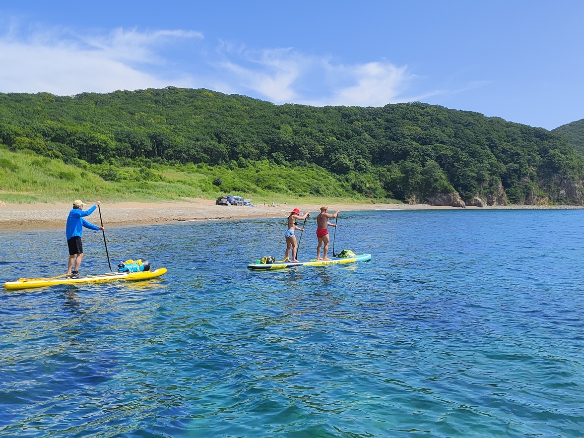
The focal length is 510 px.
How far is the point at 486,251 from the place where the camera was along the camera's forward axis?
28746 mm

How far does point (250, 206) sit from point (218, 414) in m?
59.1

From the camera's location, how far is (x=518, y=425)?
6.79 m

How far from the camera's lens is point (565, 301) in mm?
14907

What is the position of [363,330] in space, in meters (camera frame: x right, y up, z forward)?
(1.57, -2.46, 11.42)

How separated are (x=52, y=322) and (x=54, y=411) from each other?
5.22 m

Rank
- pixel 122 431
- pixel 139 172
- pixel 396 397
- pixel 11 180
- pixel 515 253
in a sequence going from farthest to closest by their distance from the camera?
1. pixel 139 172
2. pixel 11 180
3. pixel 515 253
4. pixel 396 397
5. pixel 122 431

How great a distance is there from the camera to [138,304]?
1345cm

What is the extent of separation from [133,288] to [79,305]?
2626mm

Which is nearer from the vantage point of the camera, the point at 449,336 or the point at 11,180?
the point at 449,336

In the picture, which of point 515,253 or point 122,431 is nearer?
point 122,431

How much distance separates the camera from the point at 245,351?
969 cm

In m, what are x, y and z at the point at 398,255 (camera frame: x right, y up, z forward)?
(5.31, -1.83, 25.82)

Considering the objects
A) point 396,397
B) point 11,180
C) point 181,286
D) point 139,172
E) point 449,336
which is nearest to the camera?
point 396,397

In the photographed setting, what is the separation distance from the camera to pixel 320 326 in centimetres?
1171

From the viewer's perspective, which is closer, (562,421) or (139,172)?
(562,421)

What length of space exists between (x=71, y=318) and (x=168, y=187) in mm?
60746

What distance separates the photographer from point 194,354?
9388 millimetres

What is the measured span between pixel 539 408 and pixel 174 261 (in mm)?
16812

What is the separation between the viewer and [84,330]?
10.9 metres

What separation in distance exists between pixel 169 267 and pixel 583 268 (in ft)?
56.7

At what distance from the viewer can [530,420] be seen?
6971 mm

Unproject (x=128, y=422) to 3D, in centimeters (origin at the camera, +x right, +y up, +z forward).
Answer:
(-209, -258, 643)
